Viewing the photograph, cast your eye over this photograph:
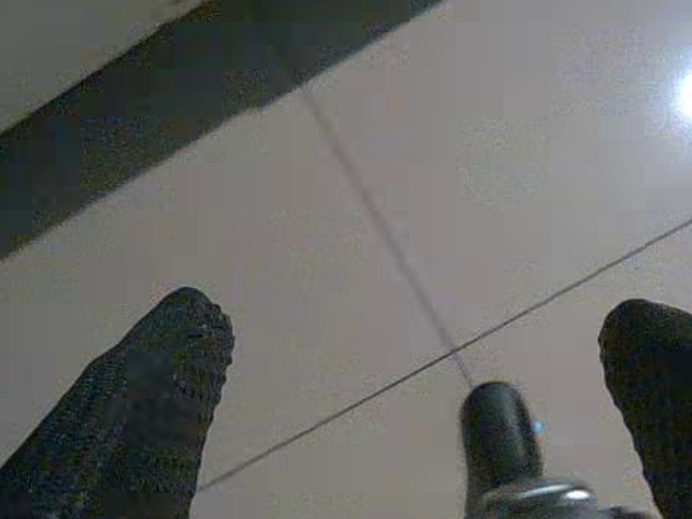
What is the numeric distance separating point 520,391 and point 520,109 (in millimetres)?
309

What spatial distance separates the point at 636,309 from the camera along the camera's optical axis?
93mm

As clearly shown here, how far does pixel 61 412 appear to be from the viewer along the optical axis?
2.78 inches

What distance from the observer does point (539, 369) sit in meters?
0.611

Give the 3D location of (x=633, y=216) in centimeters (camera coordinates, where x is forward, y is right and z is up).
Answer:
(62.3, 30.6, 4.5)

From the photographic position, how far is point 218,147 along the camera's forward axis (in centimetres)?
72.7

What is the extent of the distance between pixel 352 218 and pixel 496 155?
0.176 m

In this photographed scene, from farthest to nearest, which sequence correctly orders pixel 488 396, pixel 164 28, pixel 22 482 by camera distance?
pixel 164 28 → pixel 488 396 → pixel 22 482

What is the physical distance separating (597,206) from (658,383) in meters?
0.597

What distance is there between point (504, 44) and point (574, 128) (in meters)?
0.125

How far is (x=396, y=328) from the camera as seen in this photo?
0.655 m

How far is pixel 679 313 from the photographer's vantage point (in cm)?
8.7

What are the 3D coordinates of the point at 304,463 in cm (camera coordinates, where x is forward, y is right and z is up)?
(64.8, -4.7, -22.6)

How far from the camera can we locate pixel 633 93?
0.640 m

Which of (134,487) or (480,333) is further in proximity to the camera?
(480,333)

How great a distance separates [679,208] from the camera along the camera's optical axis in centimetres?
61.6

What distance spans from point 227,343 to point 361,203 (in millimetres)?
584

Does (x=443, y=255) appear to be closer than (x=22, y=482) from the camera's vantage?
No

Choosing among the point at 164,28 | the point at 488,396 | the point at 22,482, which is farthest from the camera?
the point at 164,28

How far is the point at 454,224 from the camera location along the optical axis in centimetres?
65.7

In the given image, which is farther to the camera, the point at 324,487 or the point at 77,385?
the point at 324,487

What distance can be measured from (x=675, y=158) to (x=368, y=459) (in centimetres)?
46.3

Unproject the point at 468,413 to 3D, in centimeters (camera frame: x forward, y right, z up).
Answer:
(61.6, 12.8, -16.3)
